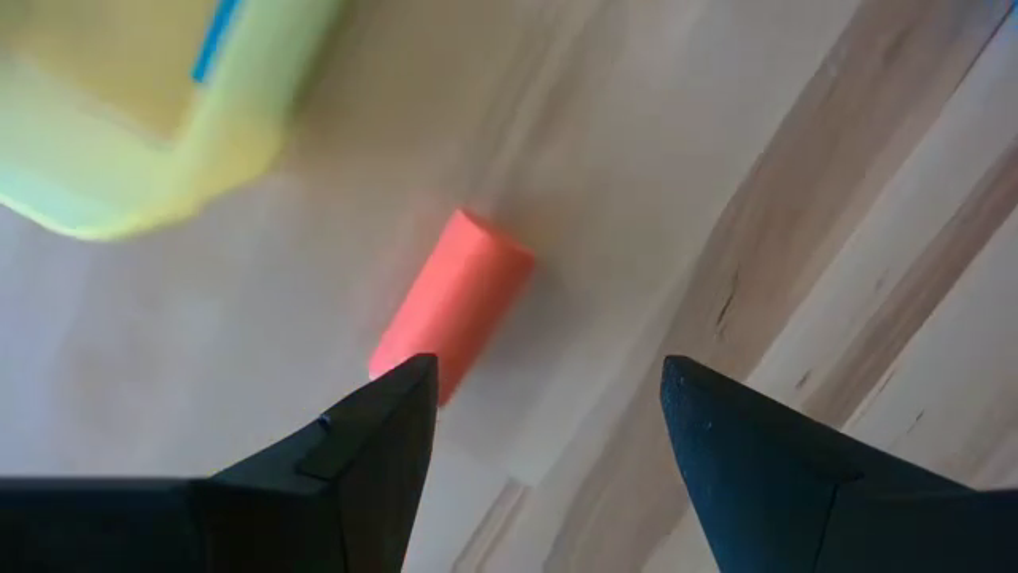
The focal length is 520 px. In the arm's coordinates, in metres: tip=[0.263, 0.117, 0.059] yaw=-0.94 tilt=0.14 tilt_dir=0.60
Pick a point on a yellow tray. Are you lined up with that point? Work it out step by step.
Yellow tray: at (139, 129)
Going straight down, the gripper lands at: (542, 304)
Gap right in the picture ≈ -0.131 m
Gap up in the picture ≈ 0.060 m
Picture right, in the arm's axes = (cos(yaw), sin(yaw)) = (cos(-0.94), sin(-0.94)) = (0.590, -0.808)
Picture up, in the arm's axes = (-sin(yaw), cos(yaw)) = (0.808, 0.590)
Move = gap right · picture right + gap up · picture up = -0.131 · (0.590, -0.808) + 0.060 · (0.808, 0.590) = (-0.029, 0.141) m
New position = tip + move = (0.263, 0.117) + (-0.029, 0.141) = (0.234, 0.258) m
Distance to move = √((-0.029)² + 0.141²) = 0.144 m
Lined up (within 0.02 m)? 0.144 ≥ 0.02, so no
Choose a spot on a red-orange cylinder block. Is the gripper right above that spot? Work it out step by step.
Red-orange cylinder block: at (479, 268)
Going straight down, the gripper lands at: (542, 304)
Gap right in the picture ≈ -0.020 m
Gap up in the picture ≈ 0.017 m
Picture right, in the arm's axes = (cos(yaw), sin(yaw)) = (cos(-0.94), sin(-0.94)) = (0.590, -0.808)
Picture up, in the arm's axes = (-sin(yaw), cos(yaw)) = (0.808, 0.590)
Move = gap right · picture right + gap up · picture up = -0.020 · (0.590, -0.808) + 0.017 · (0.808, 0.590) = (0.002, 0.026) m
New position = tip + move = (0.263, 0.117) + (0.002, 0.026) = (0.265, 0.143) m
Distance to move = √(0.002² + 0.026²) = 0.026 m
Lined up (within 0.02 m)? 0.026 ≥ 0.02, so no
